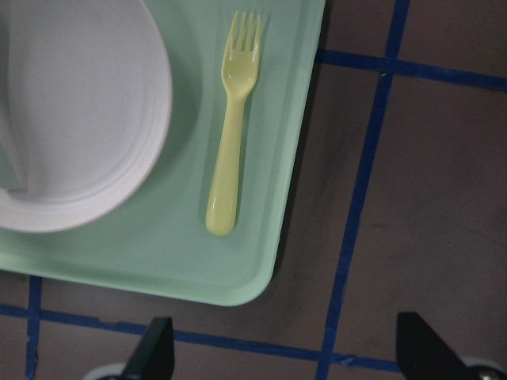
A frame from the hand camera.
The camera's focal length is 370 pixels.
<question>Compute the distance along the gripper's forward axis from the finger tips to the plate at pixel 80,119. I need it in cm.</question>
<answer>11.4 cm</answer>
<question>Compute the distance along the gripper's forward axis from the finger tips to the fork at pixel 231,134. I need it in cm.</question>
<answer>11.1 cm</answer>
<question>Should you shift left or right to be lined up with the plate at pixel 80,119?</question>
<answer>left</answer>
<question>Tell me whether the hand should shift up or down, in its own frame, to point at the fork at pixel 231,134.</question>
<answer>up</answer>
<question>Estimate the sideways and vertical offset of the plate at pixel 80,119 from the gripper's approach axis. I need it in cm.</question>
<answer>left by 13.9 cm, then up by 9.8 cm</answer>
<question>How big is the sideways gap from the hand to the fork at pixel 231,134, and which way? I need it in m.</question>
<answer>left by 0.030 m</answer>
